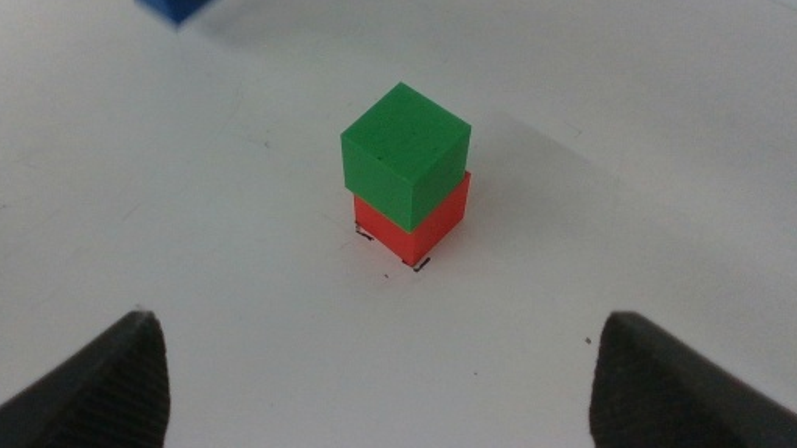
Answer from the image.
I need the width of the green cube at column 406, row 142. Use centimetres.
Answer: approximately 6.9 cm
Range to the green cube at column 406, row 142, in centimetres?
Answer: approximately 37.7 cm
